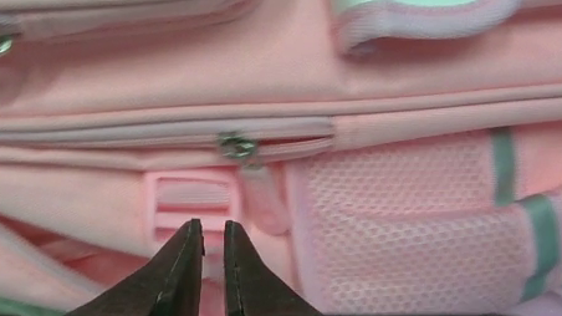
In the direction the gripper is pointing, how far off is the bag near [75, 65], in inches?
Roughly 1.8 inches ahead of the tips.

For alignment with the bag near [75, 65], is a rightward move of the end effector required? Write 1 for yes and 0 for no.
0

